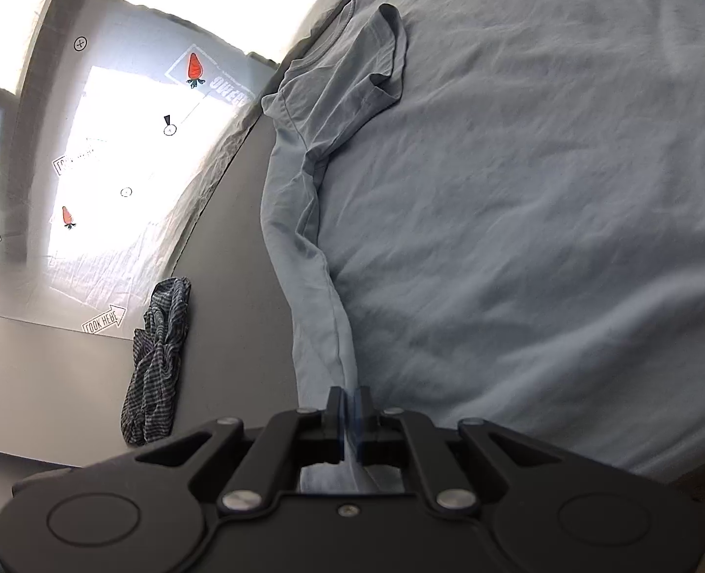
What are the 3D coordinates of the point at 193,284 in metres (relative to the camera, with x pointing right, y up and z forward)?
(-0.302, 0.007, 0.653)

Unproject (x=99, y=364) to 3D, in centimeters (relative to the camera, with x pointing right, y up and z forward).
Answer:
(-64.8, -19.0, 76.2)

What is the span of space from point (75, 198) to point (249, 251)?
55.8cm

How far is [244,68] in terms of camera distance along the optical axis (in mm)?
568

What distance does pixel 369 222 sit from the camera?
270mm

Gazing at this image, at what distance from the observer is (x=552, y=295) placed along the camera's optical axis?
14.8cm

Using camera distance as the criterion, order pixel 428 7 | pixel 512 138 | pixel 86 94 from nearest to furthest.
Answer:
pixel 512 138 → pixel 428 7 → pixel 86 94

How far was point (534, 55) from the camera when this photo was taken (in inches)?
7.15

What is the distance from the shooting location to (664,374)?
0.315 feet

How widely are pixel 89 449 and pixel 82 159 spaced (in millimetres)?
625

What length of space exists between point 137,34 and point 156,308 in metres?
0.550

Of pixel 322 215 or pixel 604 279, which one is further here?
pixel 322 215

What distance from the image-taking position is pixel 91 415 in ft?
2.140

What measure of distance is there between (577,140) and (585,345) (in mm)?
105

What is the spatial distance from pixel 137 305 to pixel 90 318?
5.92 inches

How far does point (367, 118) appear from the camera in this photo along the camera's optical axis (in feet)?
1.002

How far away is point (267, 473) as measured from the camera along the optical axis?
0.210ft

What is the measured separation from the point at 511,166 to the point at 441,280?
0.249 ft

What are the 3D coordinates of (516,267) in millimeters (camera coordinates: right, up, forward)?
(79, 10, 164)

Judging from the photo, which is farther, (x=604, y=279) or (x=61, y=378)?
(x=61, y=378)

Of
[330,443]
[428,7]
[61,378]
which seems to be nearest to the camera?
[330,443]

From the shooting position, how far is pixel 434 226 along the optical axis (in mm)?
218

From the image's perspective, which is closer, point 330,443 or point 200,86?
point 330,443
